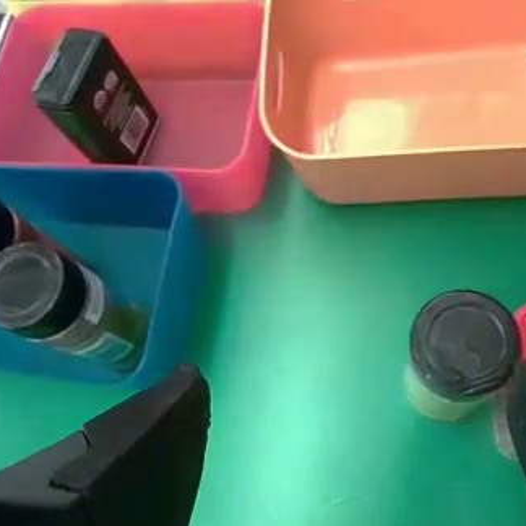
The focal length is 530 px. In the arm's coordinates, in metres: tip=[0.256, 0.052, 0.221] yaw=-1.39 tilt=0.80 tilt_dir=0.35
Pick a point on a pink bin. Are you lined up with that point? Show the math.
Pink bin: at (174, 112)
Where the gripper would land, going straight down: (392, 487)
Error right in the picture ~ -0.148 m
Error up in the picture ~ 0.272 m
Picture right, in the arm's axes = (cos(yaw), sin(yaw)) = (cos(-1.39), sin(-1.39)) = (0.180, -0.984)
Picture up, in the arm's axes = (-sin(yaw), cos(yaw)) = (0.984, 0.180)
Move = error right * picture right + error up * picture up = -0.148 * (0.180, -0.984) + 0.272 * (0.984, 0.180) = (0.241, 0.195) m
Goal = tip + move = (0.256, 0.052) + (0.241, 0.195) = (0.497, 0.247) m
Length of the move = sqrt(0.241**2 + 0.195**2) = 0.310 m
Lined up (within 0.02 m)? 0.310 >= 0.02, so no
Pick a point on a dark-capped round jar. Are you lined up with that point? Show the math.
Dark-capped round jar: at (463, 344)
Where the gripper would land, going straight down: (392, 487)
Error right in the picture ~ 0.035 m
Error up in the picture ~ 0.045 m
Picture right, in the arm's axes = (cos(yaw), sin(yaw)) = (cos(-1.39), sin(-1.39)) = (0.180, -0.984)
Picture up, in the arm's axes = (-sin(yaw), cos(yaw)) = (0.984, 0.180)
Move = error right * picture right + error up * picture up = 0.035 * (0.180, -0.984) + 0.045 * (0.984, 0.180) = (0.051, -0.026) m
Goal = tip + move = (0.256, 0.052) + (0.051, -0.026) = (0.307, 0.026) m
Length of the move = sqrt(0.051**2 + (-0.026)**2) = 0.057 m
Lined up (within 0.02 m)? 0.057 >= 0.02, so no
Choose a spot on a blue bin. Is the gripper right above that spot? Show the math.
Blue bin: at (106, 257)
Where the gripper would land, going straight down: (392, 487)
Error right in the picture ~ -0.191 m
Error up in the picture ~ 0.156 m
Picture right, in the arm's axes = (cos(yaw), sin(yaw)) = (cos(-1.39), sin(-1.39)) = (0.180, -0.984)
Picture up, in the arm's axes = (-sin(yaw), cos(yaw)) = (0.984, 0.180)
Move = error right * picture right + error up * picture up = -0.191 * (0.180, -0.984) + 0.156 * (0.984, 0.180) = (0.119, 0.216) m
Goal = tip + move = (0.256, 0.052) + (0.119, 0.216) = (0.375, 0.268) m
Length of the move = sqrt(0.119**2 + 0.216**2) = 0.247 m
Lined up (within 0.02 m)? 0.247 >= 0.02, so no
